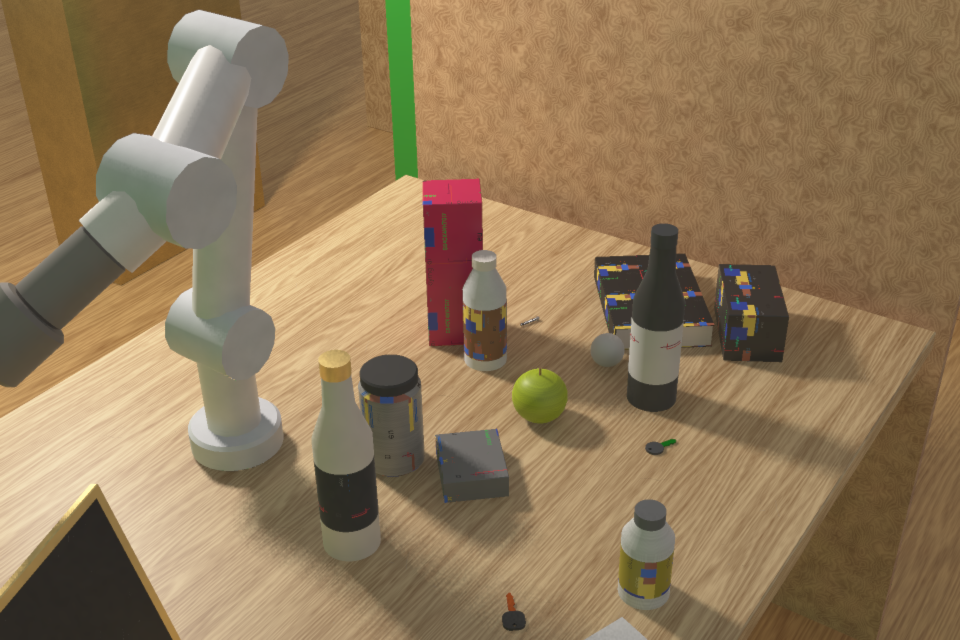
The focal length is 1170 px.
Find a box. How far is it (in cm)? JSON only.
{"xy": [449, 252], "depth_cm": 145.6}
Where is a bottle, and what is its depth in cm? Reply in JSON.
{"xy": [657, 327], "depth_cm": 134.1}
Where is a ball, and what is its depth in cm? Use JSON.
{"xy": [607, 350], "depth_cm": 145.9}
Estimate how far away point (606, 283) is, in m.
1.59
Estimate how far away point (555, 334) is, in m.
1.55
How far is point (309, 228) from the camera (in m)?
3.16
